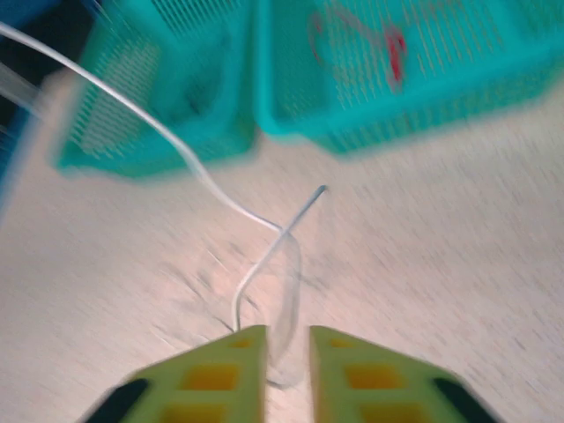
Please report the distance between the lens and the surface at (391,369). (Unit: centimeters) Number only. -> 6.9
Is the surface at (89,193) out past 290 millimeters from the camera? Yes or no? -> Yes
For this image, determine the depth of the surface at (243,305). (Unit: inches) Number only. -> 13.4
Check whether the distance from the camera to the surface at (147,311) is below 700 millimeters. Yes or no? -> Yes
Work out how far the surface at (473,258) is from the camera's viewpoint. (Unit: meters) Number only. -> 0.271
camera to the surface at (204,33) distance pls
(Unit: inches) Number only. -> 22.1
